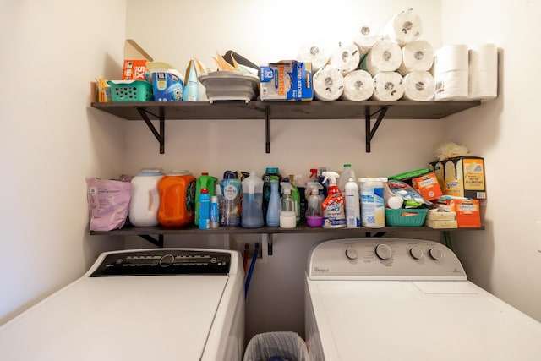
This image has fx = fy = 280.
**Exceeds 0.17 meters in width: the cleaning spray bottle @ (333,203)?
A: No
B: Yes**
A: No

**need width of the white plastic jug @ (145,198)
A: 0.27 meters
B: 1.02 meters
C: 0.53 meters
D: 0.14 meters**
D: 0.14 meters

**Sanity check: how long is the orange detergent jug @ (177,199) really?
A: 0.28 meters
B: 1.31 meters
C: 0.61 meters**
A: 0.28 meters

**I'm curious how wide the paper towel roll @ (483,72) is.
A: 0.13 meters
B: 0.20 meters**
A: 0.13 meters

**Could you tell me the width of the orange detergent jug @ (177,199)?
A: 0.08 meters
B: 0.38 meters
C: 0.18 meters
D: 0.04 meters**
C: 0.18 meters

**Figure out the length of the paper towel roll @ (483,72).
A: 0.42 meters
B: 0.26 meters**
B: 0.26 meters

